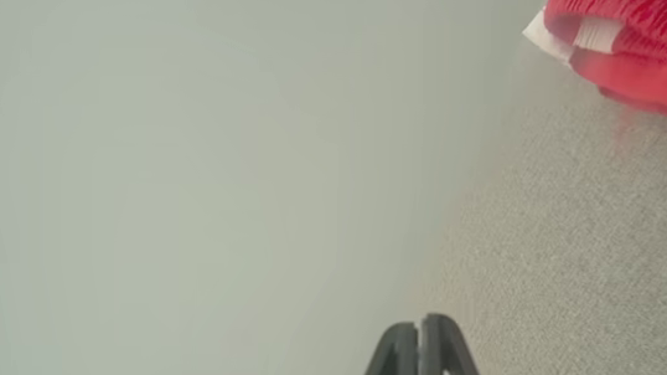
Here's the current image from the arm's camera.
Estimate how far the surface at column 336, row 11 lies from the surface at column 468, row 229 in the physical scene.
A: 43.8 centimetres
B: 93.9 centimetres
A

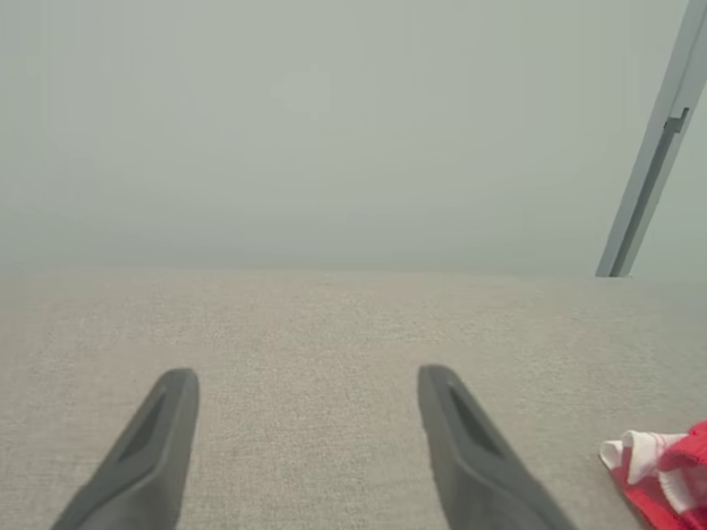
Estimate how far the surface at column 62, row 445 lies from the surface at column 143, row 228 in the physical scene.
A: 55.3 centimetres
B: 119.0 centimetres
A

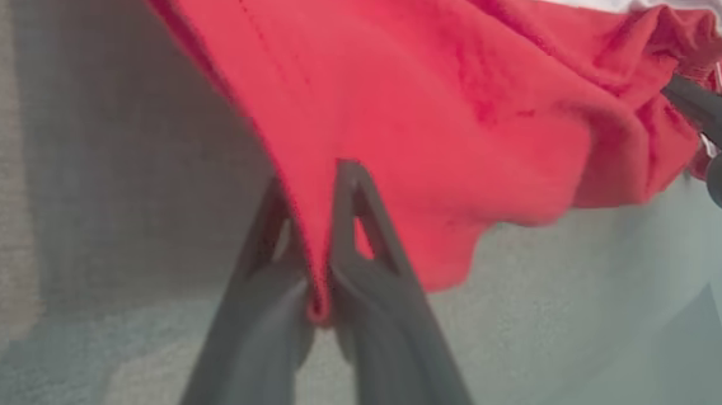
Estimate how far the surface at column 17, row 230 lies from the surface at column 90, row 191 in the physical scene.
1.8 centimetres.

